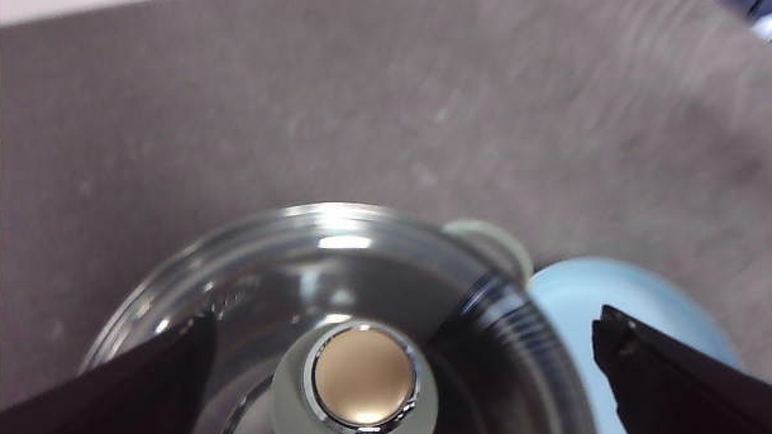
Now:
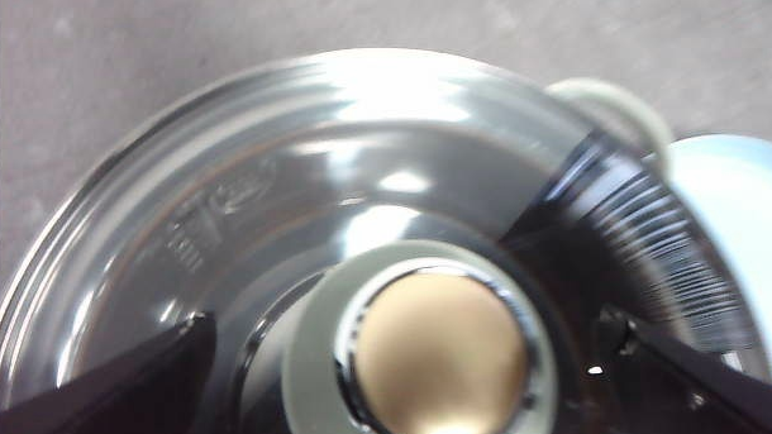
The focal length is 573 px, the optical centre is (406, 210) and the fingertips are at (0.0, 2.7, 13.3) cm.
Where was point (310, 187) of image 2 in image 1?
[281, 300]
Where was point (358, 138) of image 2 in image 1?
[318, 264]
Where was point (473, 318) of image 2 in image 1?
[381, 351]
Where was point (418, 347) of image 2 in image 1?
[350, 368]
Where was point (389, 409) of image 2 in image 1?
[334, 402]
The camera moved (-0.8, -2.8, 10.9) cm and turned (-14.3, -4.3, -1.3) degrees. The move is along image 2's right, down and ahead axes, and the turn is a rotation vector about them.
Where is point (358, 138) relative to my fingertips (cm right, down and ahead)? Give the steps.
In image 1: (318, 264)
Lens distortion: small, but the shift is too small to rely on once the turn is undone
Estimated depth ≈ 21.9 cm
Right of the camera = (x - centre x) × depth / focal length = (358 - 406) × 21.9 / 573 = -1.8 cm
Down from the camera = (y - centre y) × depth / focal length = (138 - 210) × 21.9 / 573 = -2.8 cm
Offset = (right, down, depth) - fingertips = (-1.8, -2.8, 21.9) - (0.0, 2.7, 13.3) = (-1.8, -5.5, 8.6) cm
If I closed now, would that point be between the fingertips? no
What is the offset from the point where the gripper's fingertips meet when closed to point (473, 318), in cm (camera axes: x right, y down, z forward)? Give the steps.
In image 1: (381, 351)
Lens distortion: small
Corrected for the turn = (381, 351) rotated by (14.3, 4.3, 1.3) degrees = (423, 205)
Disparity in y = 205 - 318 = -113 px
Pixels from centre = 205 - 210 = -5 px
Depth = (focal length × move down - pixels from centre × move ahead) / disparity = (573 × (-2.8) - (-5) × 10.9) / (-113) = (-1604.4 - (-54.5)) / (-113) = -1549.9 / (-113) = 13.7 cm
Right of the camera = (x - centre x) × depth / focal length = (473 - 406) × 13.7 / 573 = 1.6 cm
Down from the camera = (y - centre y) × depth / focal length = (318 - 210) × 13.7 / 573 = 2.6 cm
Offset = (right, down, depth) - fingertips = (1.6, 2.6, 13.7) - (0.0, 2.7, 13.3) = (1.6, -0.1, 0.4) cm
If I closed now, would that point be between the fingertips? yes
